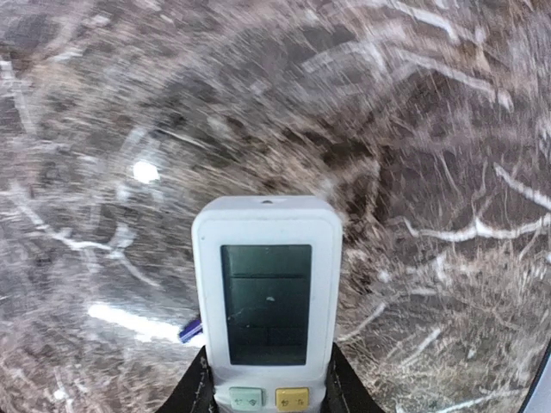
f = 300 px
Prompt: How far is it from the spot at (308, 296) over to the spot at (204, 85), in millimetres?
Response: The segment joining the spot at (308, 296) and the spot at (204, 85) has a length of 170 mm.

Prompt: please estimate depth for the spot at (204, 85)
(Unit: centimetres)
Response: In camera coordinates, the spot at (204, 85) has a depth of 19.2 cm.

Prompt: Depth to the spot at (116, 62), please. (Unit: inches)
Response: The distance between the lens and the spot at (116, 62) is 7.9 in.

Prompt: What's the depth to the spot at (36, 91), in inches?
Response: Along the camera's viewing axis, the spot at (36, 91) is 8.4 in out.

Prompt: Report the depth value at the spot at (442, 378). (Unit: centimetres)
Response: Seen from the camera, the spot at (442, 378) lies at a depth of 18.2 cm.

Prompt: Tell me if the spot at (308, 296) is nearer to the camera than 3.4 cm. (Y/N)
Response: N.

